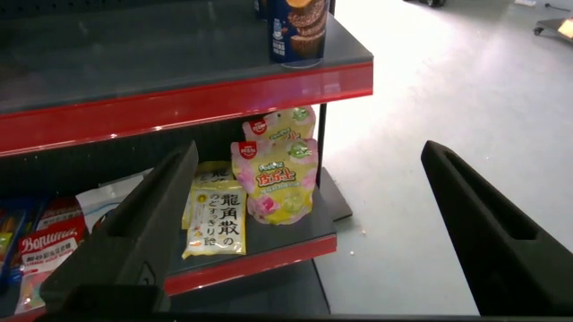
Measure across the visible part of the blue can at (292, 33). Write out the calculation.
Physical size ~ 6.1 cm
Opposite edges: (269, 33), (325, 33)
Apparent size = 325 - 269 = 56 px
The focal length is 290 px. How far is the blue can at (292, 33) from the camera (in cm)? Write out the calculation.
Distance = focal length * physical size / apparent size = 290 * 6.1 / 56 = 31.6 cm
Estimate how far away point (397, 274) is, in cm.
111.0
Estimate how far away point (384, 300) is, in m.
1.052
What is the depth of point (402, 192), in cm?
136.1
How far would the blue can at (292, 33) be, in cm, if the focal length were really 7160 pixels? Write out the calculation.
Distance = focal length * physical size / apparent size = 7160 * 6.1 / 56 = 779.9 cm
